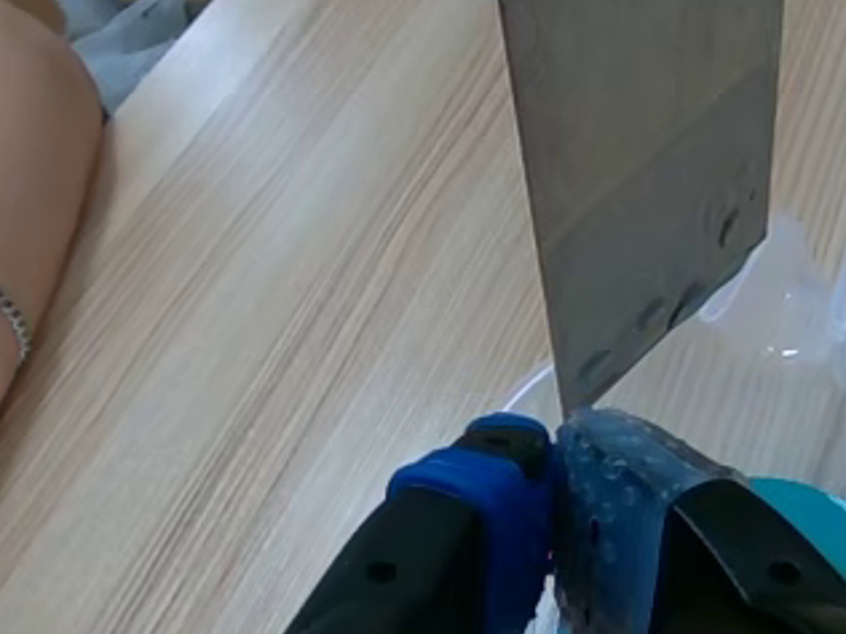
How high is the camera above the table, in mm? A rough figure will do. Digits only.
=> 240
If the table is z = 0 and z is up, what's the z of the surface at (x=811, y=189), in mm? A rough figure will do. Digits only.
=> 0
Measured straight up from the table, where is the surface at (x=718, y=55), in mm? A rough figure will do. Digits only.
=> 171
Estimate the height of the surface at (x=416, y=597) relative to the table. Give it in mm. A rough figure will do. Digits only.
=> 171
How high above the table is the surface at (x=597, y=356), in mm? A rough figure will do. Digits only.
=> 145
